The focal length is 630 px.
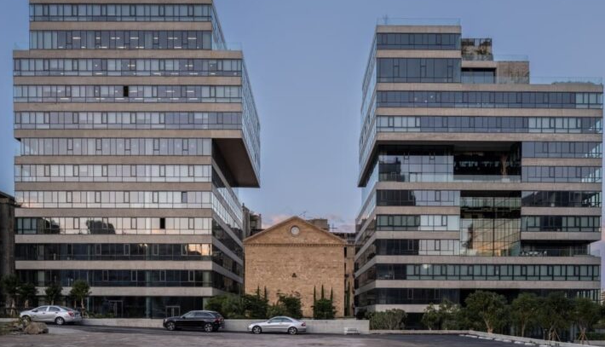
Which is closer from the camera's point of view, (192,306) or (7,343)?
(7,343)

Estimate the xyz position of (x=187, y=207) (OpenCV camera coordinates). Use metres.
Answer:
(-14.56, 4.30, 79.74)

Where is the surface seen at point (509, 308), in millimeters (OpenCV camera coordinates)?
(18844, 12279, 57937)

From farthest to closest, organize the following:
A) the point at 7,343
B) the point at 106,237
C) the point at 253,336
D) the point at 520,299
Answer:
the point at 106,237 → the point at 520,299 → the point at 253,336 → the point at 7,343

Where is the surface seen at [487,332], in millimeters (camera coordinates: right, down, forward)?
(16251, 13899, 55709)

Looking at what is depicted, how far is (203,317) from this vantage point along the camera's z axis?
1948 inches

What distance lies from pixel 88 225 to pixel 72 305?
9957mm

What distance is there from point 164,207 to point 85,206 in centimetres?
998

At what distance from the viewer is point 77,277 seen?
257ft

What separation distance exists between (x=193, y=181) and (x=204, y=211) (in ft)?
13.4

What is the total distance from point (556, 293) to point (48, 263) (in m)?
58.9

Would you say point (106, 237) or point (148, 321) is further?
point (106, 237)

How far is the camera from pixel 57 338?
122 ft

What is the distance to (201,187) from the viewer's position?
79.8m

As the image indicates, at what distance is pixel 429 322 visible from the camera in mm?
67418

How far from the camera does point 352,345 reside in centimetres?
3732

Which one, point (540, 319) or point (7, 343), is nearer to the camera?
point (7, 343)

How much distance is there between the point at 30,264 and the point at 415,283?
159 ft

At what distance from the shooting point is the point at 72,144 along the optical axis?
262 ft

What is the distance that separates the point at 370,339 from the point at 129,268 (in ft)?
143

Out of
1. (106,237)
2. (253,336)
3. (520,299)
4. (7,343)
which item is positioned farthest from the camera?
(106,237)

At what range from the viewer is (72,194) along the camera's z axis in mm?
79694

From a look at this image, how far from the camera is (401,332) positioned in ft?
194
